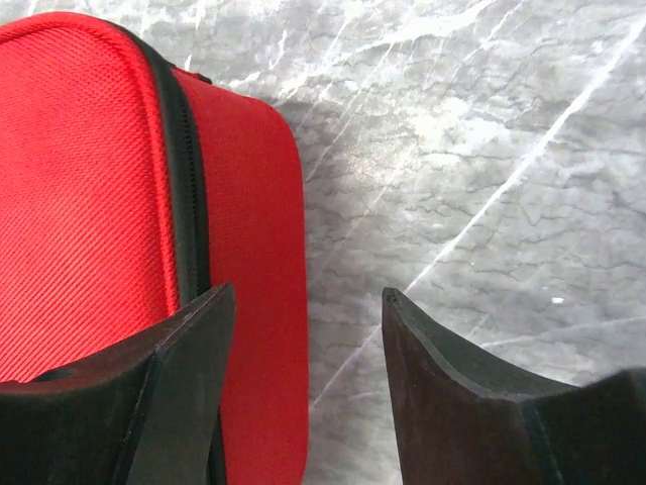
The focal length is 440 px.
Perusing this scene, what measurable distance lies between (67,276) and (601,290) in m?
0.203

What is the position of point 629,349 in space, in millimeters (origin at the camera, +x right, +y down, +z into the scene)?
(127, 44, 180)

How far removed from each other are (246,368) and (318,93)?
13.3cm

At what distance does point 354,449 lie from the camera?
0.741 ft

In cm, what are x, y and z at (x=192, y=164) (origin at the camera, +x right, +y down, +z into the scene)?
(-4.1, -2.5, 13.7)

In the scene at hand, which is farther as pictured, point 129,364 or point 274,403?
point 274,403

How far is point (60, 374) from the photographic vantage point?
0.075 metres

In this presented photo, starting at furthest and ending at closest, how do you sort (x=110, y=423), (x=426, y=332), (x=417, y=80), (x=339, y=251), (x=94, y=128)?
1. (x=339, y=251)
2. (x=417, y=80)
3. (x=94, y=128)
4. (x=426, y=332)
5. (x=110, y=423)

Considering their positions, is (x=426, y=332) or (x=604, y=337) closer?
(x=426, y=332)

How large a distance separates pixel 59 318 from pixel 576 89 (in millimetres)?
214

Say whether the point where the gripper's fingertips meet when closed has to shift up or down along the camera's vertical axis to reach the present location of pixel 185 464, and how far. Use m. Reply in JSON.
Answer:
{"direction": "down", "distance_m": 0.032}

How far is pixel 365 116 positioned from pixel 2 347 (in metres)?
0.173

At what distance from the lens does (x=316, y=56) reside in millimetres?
213

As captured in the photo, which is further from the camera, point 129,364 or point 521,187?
point 521,187

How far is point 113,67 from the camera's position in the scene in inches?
5.05

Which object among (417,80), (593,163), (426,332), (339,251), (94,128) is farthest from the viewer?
(339,251)

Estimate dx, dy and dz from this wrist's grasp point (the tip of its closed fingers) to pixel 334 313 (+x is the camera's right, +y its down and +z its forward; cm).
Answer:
(1.2, 1.8, 7.3)

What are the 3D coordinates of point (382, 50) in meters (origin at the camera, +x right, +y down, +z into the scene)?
(0.027, -0.089, 0.202)

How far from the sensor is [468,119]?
0.632 feet

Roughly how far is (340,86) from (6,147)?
0.139m

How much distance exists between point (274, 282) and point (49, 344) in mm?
84

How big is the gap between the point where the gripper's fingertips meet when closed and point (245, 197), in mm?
46

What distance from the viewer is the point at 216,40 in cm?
23.1

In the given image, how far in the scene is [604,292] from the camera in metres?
0.181

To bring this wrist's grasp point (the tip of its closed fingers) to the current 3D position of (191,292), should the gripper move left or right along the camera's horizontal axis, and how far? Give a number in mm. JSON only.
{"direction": "left", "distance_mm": 35}

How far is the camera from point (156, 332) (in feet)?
0.327

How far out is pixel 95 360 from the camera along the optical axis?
84 millimetres
